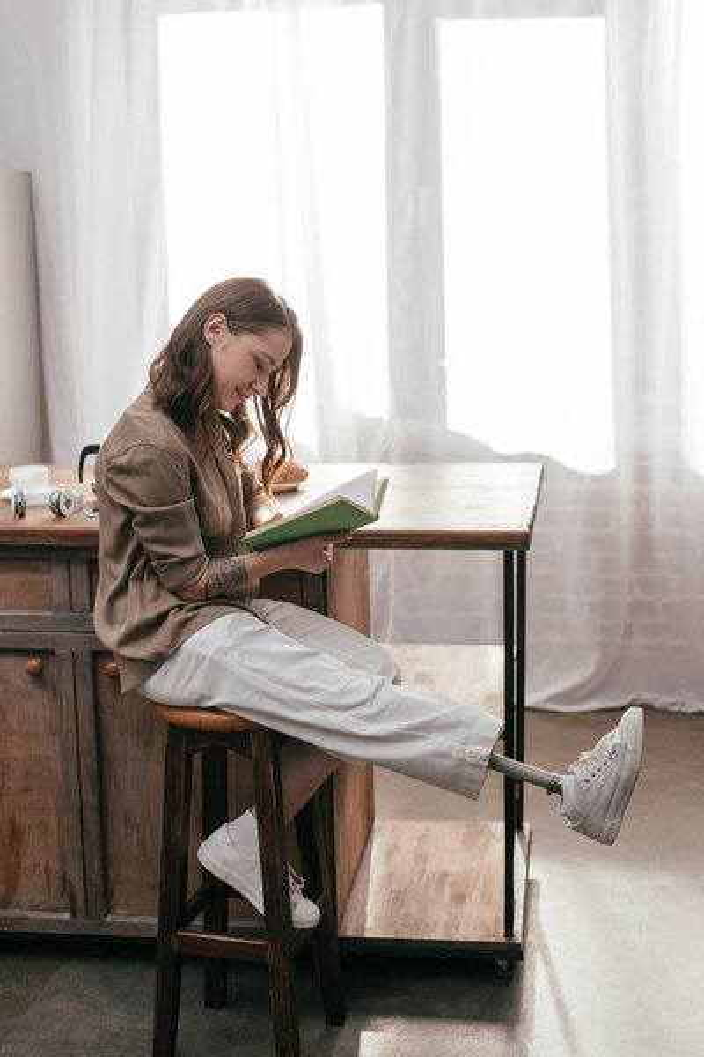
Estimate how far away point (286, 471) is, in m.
3.264
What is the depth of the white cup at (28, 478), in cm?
311.5
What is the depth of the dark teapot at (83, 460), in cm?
299.6
